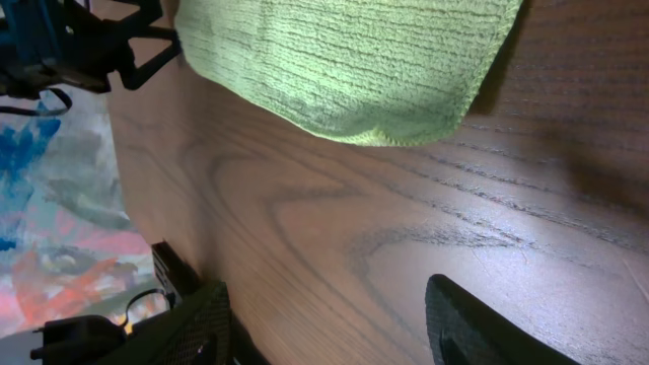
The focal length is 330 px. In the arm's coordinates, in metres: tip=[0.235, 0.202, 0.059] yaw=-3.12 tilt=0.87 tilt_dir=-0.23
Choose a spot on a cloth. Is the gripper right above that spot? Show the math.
Cloth: pixel (366, 69)
Spot straight below the gripper: (451, 235)
Offset right in the picture ≈ -0.047 m
Offset up in the picture ≈ 0.071 m
Picture right, in the arm's axes = (cos(yaw), sin(yaw)) = (cos(-3.12), sin(-3.12)) = (-1.000, -0.022)
Picture up, in the arm's axes = (-sin(yaw), cos(yaw)) = (0.022, -1.000)
Move = offset right × picture right + offset up × picture up = -0.047 × (-1.000, -0.022) + 0.071 × (0.022, -1.000) = (0.049, -0.070) m
Target = tip + move = (0.235, 0.202) + (0.049, -0.070) = (0.284, 0.132) m
Length of the move = √(0.049² + (-0.070)²) = 0.085 m
Lined up (within 0.02 m)? 0.085 ≥ 0.02, so no
